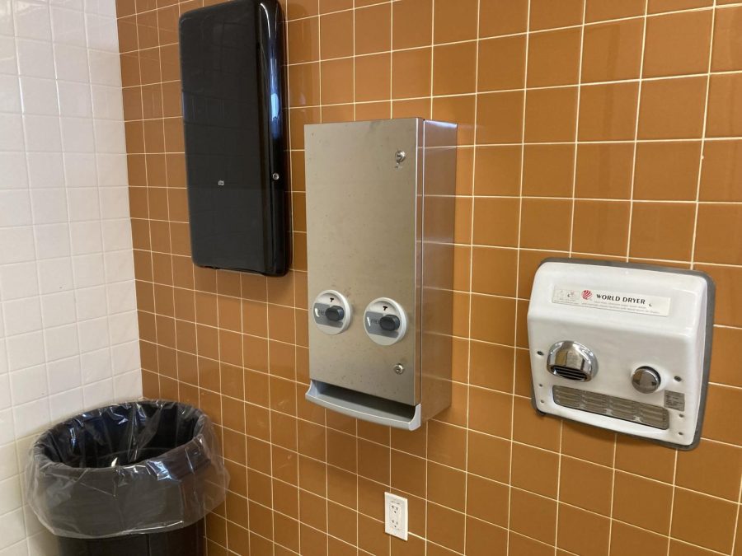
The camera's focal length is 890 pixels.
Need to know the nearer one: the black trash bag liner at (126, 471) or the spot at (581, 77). spot at (581, 77)
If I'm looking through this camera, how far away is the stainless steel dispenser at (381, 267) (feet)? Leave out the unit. 6.2
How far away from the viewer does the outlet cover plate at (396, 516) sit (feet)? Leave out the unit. 7.1
